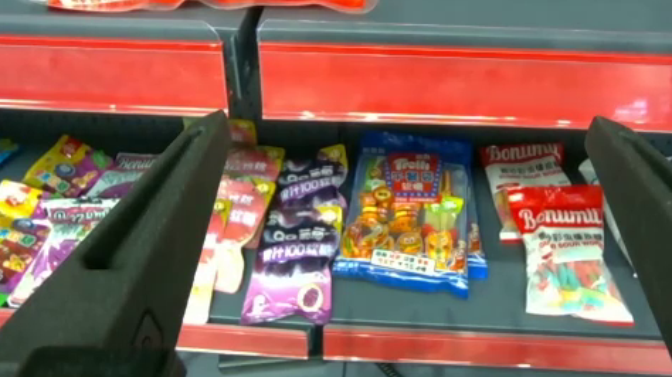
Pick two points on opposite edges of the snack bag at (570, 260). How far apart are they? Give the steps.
True span ≈ 13.5 cm
Edges: (558, 187), (579, 316)
Span in pixels = √((579 − 558)² + (316 − 187)²) = 131 px
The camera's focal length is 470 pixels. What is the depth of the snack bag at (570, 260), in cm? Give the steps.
Depth = focal length × true span ÷ span in pixels = 470 × 13.5 ÷ 131 = 48.4 cm
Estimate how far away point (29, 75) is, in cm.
25.3
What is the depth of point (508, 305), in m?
0.445
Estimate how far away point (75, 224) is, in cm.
48.9
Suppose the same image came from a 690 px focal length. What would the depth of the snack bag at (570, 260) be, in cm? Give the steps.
Depth = focal length × true span ÷ span in pixels = 690 × 13.5 ÷ 131 = 71.1 cm
